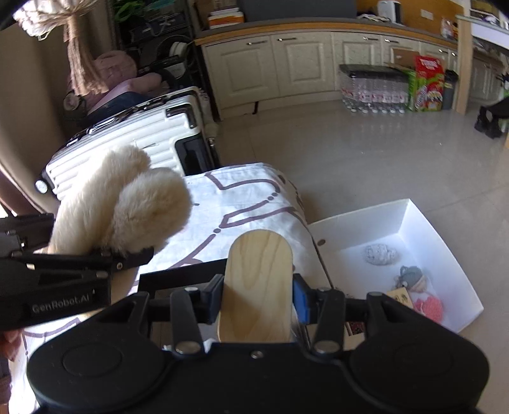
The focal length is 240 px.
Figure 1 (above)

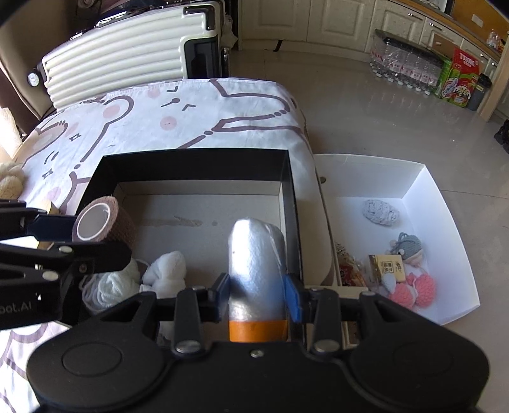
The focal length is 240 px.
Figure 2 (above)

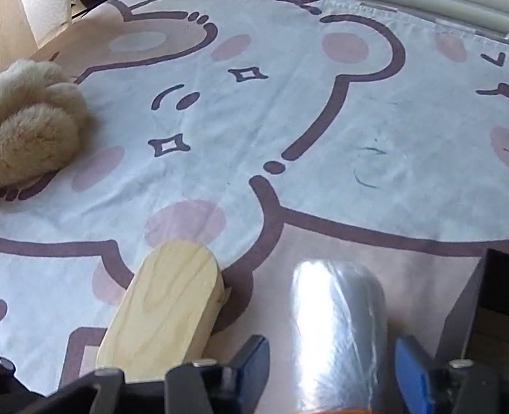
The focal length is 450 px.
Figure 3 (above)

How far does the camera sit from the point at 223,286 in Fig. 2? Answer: Depth: 120mm.
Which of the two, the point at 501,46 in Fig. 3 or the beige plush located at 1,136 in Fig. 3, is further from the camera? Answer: The point at 501,46 in Fig. 3 is the farther one.
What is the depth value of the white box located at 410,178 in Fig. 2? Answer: It's about 440mm away.
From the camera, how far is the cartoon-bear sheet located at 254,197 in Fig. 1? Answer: Approximately 472mm.
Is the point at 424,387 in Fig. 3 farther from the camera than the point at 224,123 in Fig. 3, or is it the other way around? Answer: The point at 224,123 in Fig. 3, it's more distant.
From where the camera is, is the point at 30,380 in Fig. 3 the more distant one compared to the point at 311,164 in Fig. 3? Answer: no
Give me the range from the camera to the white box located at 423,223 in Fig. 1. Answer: Somewhere near 432mm.
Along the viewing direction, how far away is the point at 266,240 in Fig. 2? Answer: The depth is 148mm.
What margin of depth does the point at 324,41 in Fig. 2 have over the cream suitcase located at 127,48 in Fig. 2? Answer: It's 647mm farther away.
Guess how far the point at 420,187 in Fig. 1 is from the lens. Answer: I'd estimate 673mm.
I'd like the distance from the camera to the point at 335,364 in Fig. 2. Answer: The point at 335,364 in Fig. 2 sits about 49mm away.
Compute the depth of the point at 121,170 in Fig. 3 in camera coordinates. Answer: Somewhere near 318mm.
